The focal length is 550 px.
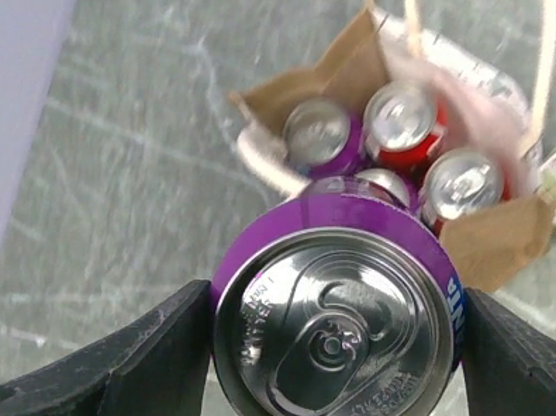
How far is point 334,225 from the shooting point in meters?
0.122

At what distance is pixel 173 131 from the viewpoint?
0.627 meters

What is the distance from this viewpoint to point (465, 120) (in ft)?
1.418

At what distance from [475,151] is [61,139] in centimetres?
49.5

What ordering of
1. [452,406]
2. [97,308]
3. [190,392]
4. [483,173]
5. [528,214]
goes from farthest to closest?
[97,308], [452,406], [483,173], [528,214], [190,392]

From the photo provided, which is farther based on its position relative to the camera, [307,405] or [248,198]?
[248,198]

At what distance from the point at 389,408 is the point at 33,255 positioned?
0.603 meters

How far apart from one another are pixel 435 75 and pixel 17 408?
1.299 ft

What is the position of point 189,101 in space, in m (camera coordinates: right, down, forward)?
(-0.096, -0.117, 0.630)

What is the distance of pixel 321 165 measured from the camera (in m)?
0.426

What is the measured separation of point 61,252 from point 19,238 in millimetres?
64

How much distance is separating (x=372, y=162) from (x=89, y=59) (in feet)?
1.403

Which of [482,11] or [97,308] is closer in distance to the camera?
[482,11]

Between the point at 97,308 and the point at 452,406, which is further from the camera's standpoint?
the point at 97,308

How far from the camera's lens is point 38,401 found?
0.077 metres

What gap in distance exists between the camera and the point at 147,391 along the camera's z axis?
3.81 inches

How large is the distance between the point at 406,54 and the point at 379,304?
0.335 meters

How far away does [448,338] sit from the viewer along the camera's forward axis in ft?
0.394

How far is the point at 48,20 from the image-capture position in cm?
70.8

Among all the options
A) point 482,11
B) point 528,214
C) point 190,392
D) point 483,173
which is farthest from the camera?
point 482,11

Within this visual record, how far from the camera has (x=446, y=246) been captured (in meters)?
0.344

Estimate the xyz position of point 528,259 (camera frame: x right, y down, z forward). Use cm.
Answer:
(20.6, 4.2, 43.1)

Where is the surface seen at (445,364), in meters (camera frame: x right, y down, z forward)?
(0.038, 0.036, 0.122)
